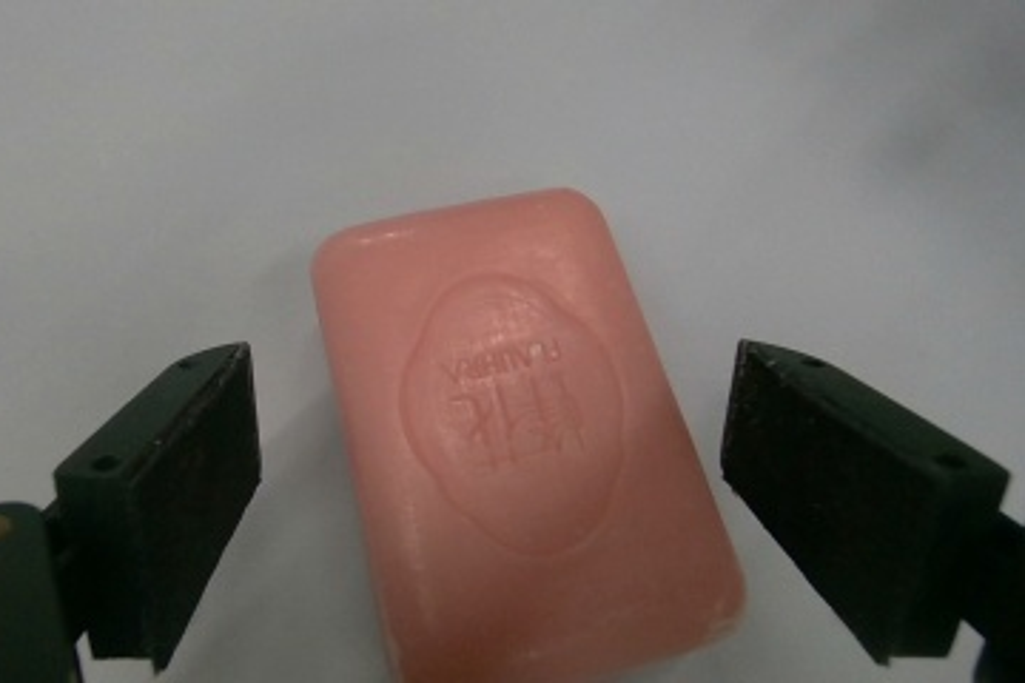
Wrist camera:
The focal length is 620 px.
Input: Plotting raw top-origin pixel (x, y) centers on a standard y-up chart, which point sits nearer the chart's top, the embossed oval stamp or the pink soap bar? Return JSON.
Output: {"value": "the pink soap bar"}
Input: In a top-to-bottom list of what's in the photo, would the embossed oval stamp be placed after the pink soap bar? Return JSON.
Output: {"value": "no"}
